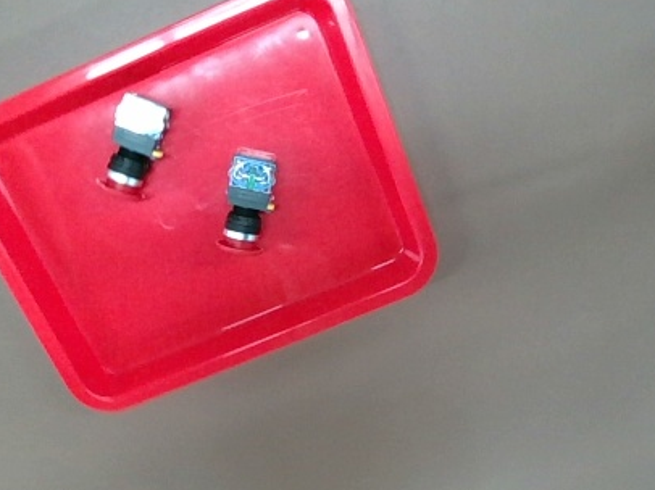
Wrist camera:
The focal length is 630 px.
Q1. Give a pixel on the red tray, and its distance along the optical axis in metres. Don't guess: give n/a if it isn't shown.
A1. (x=308, y=302), 0.542 m

